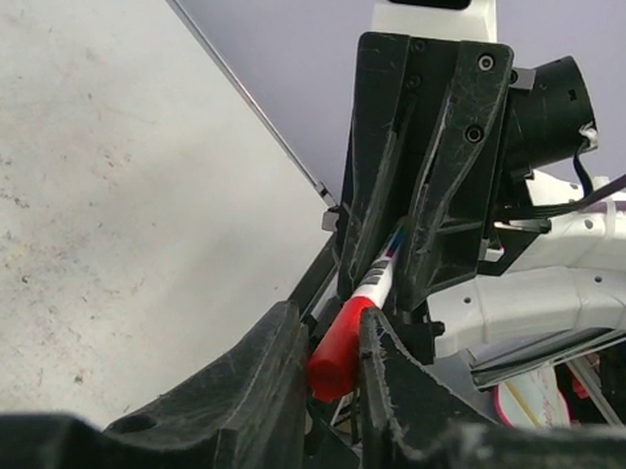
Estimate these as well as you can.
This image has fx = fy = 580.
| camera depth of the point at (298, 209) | 0.729 m. |
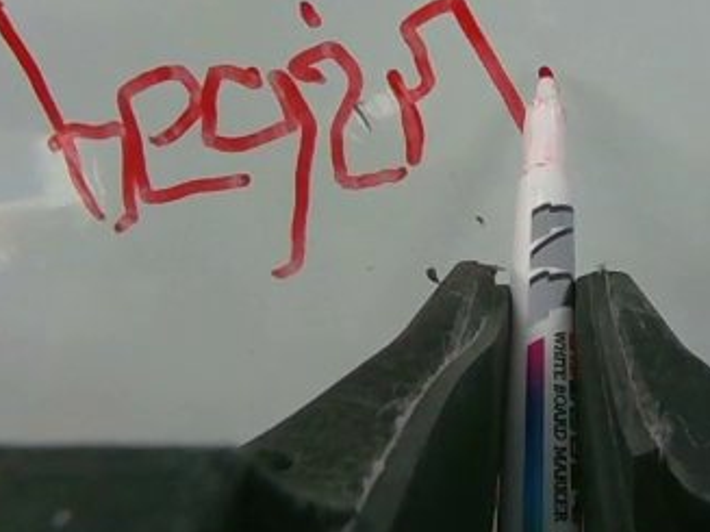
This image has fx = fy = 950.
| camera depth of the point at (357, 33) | 0.195 m. |
